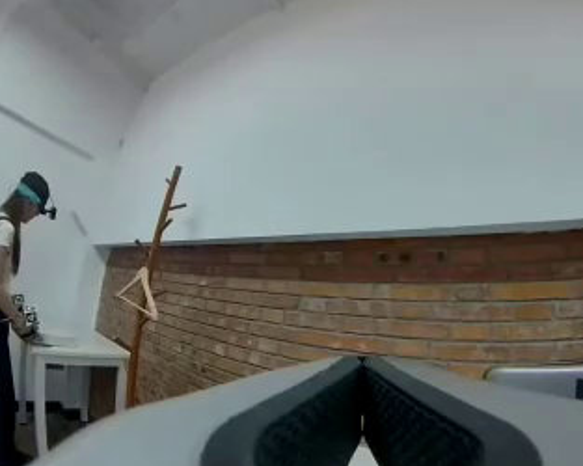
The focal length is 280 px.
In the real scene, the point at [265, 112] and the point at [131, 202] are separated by 4 feet, point to point.
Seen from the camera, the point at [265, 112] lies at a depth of 4 feet.
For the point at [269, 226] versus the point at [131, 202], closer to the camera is the point at [269, 226].
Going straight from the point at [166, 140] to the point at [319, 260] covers 5 feet.
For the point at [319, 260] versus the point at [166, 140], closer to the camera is the point at [319, 260].
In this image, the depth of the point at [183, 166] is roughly 5 feet.
